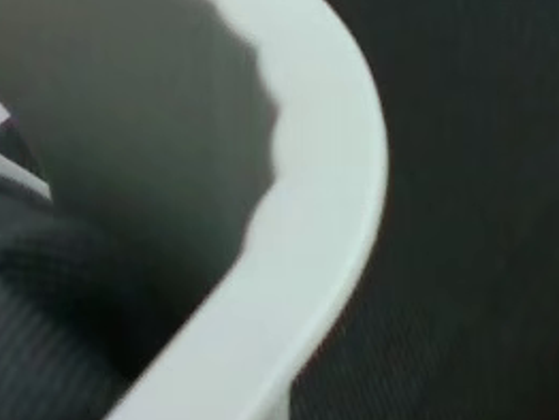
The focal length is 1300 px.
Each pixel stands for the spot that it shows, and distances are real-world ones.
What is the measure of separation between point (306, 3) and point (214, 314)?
0.131ft

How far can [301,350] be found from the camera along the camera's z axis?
0.322 ft

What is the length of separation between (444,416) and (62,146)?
0.613 feet

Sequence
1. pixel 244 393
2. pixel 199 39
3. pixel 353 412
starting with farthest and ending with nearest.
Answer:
pixel 353 412
pixel 199 39
pixel 244 393

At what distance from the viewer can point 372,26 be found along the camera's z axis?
453 mm

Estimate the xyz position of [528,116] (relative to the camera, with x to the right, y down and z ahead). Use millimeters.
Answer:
(80, -30, 414)

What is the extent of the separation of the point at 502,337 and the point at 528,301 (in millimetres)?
15

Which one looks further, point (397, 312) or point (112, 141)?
point (397, 312)

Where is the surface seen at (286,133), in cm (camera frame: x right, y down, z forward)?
(0.1, -0.7, 11.4)

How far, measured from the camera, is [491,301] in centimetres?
35.8

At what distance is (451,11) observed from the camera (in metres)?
0.46

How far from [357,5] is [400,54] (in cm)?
3.2

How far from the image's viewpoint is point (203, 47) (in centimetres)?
13.3

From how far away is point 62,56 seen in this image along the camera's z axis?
15.7 centimetres

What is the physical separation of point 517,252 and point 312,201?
271 millimetres

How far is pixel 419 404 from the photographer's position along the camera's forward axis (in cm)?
33.4

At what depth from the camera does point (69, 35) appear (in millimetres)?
154

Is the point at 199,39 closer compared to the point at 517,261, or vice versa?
the point at 199,39

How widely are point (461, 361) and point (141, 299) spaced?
0.21 meters

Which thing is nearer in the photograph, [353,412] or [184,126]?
[184,126]

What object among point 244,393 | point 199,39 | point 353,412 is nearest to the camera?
point 244,393

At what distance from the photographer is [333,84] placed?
118 millimetres

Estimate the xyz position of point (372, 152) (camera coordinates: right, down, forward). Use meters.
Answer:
(0.008, -0.005, 0.112)
